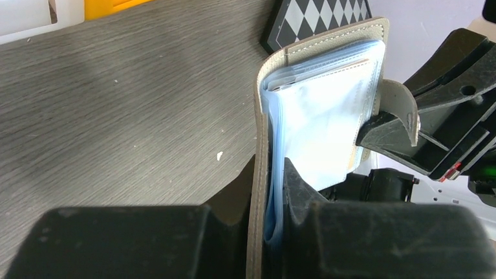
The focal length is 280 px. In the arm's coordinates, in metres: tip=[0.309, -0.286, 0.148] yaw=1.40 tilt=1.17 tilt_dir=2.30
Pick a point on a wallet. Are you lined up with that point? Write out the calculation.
Wallet: at (394, 101)
Spot straight below the gripper: (134, 140)
Offset right in the image ≈ 0.053 m
Offset up in the image ≈ 0.030 m
Image right, in the arm's axes = (cos(yaw), sin(yaw)) = (cos(1.40), sin(1.40)) = (0.170, 0.985)
Image up, in the arm's axes = (-sin(yaw), cos(yaw)) = (-0.985, 0.170)
Move = offset right * image right + offset up * image up = 0.053 * (0.170, 0.985) + 0.030 * (-0.985, 0.170) = (-0.021, 0.057) m
Target = tip + move = (0.309, -0.286) + (-0.021, 0.057) = (0.288, -0.229) m
Distance to move = sqrt((-0.021)^2 + 0.057^2) = 0.061 m
Lined up (within 0.02 m)? 0.061 >= 0.02, so no
